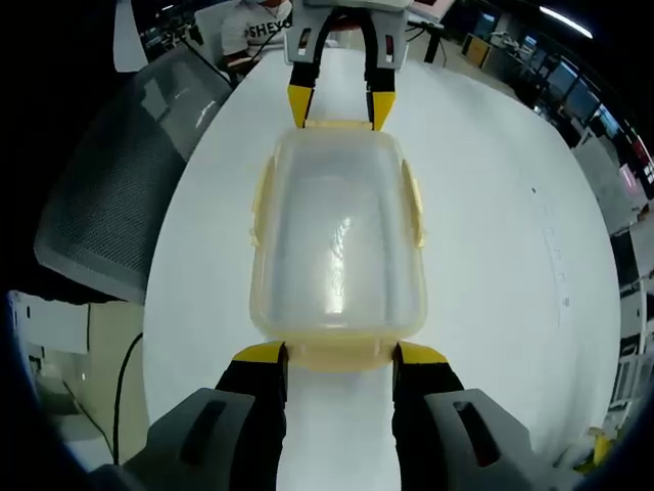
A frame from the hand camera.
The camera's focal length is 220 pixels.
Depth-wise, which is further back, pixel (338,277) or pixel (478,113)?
Pixel (478,113)
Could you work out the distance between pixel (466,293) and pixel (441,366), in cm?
15.4 centimeters
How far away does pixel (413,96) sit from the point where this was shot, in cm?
32.8 centimeters
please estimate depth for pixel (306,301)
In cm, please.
17.3 centimeters
